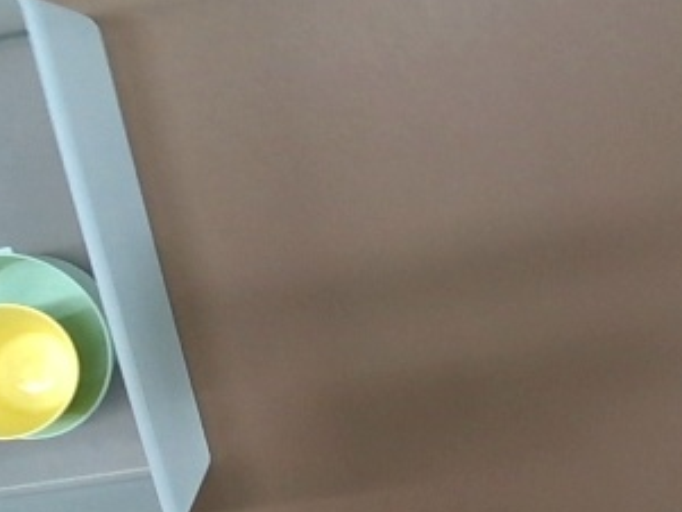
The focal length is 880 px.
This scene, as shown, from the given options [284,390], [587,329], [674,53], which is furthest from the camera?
[284,390]

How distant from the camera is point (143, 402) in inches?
19.79

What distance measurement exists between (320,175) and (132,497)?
24.4cm

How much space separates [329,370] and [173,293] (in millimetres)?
113

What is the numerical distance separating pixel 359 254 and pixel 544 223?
11.8cm

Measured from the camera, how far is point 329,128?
545mm

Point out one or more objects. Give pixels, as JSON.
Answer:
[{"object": "clear bin", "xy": [121, 216]}]

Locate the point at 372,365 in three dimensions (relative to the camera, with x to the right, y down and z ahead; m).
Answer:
(0.021, 0.072, 0.574)

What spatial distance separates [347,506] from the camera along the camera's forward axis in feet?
1.964

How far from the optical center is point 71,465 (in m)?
0.619

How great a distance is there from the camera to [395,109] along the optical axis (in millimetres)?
537

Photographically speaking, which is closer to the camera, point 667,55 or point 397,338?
point 667,55

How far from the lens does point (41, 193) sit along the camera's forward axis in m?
0.580

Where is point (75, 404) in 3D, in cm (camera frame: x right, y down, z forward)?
(-16.2, 9.2, 55.4)

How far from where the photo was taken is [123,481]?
1.992 feet

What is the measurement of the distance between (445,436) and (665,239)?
0.629 ft

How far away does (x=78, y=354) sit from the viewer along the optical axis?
55.5 cm

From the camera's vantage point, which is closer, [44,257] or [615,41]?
[615,41]
